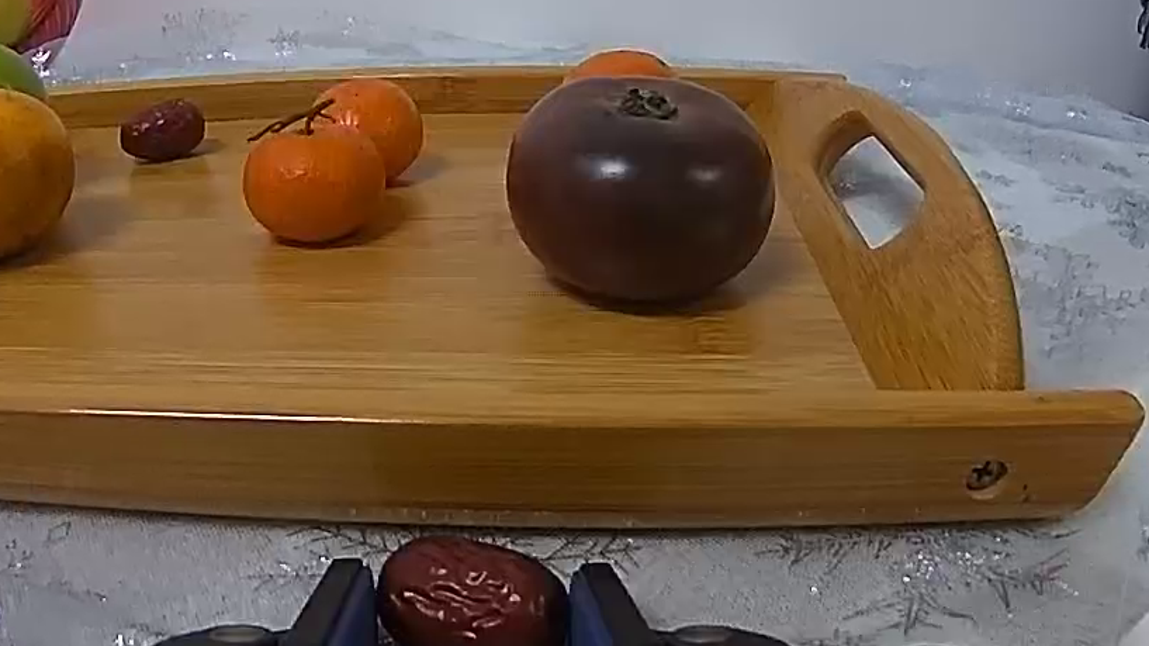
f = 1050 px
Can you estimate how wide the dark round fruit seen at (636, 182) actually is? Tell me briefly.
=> Probably around 6.3 centimeters.
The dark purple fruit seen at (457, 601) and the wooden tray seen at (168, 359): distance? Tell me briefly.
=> Looks like 12.0 centimeters.
